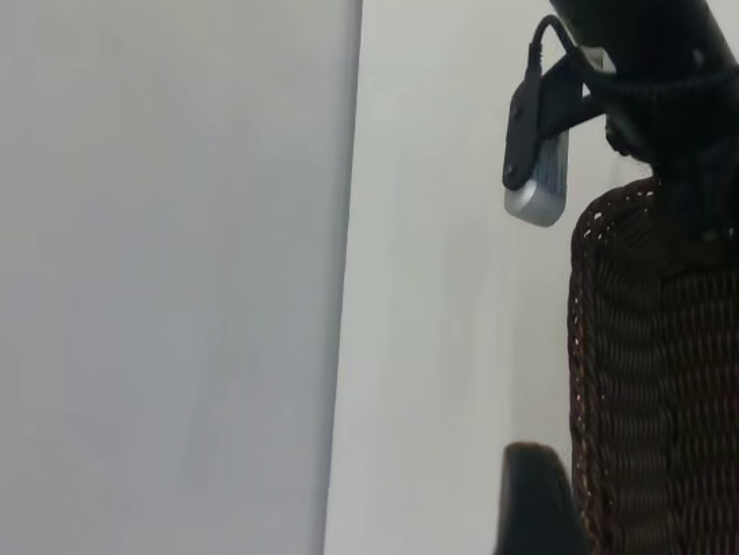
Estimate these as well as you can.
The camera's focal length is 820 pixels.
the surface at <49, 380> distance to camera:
0.502 m.
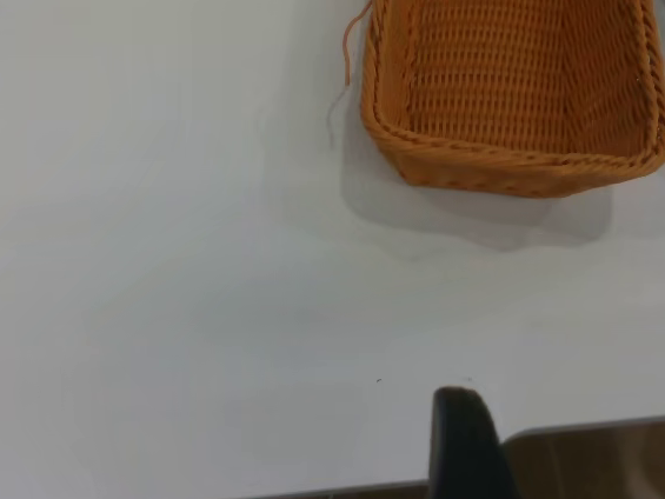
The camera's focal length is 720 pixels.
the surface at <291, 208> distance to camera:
0.554 m.
